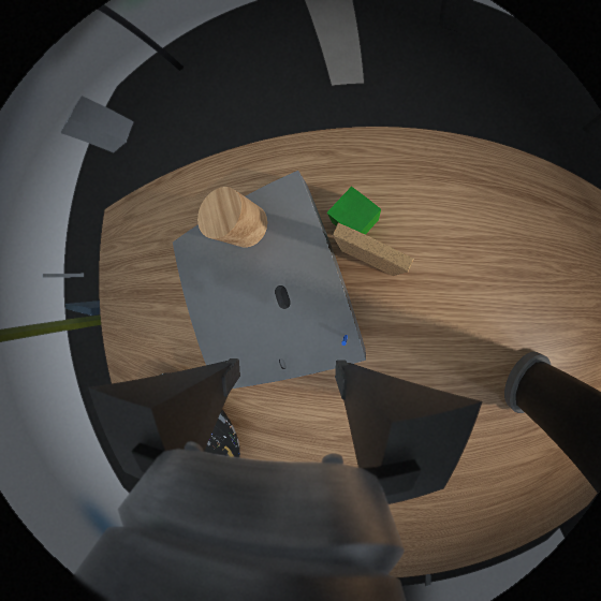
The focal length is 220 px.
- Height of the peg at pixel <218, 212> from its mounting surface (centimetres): 5.6
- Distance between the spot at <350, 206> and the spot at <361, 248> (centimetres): 7.0
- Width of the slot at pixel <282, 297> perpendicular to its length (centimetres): 1.4
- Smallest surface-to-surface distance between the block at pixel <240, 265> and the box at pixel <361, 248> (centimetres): 0.9
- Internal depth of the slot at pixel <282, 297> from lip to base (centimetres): 1.8
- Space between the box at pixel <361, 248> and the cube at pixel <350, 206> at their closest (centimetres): 0.4
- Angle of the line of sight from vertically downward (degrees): 16
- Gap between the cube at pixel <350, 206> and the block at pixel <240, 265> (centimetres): 1.1
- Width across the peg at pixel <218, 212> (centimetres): 5.1
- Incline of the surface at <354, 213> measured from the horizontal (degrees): 0
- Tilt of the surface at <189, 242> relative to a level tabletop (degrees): 0
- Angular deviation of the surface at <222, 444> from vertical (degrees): 90
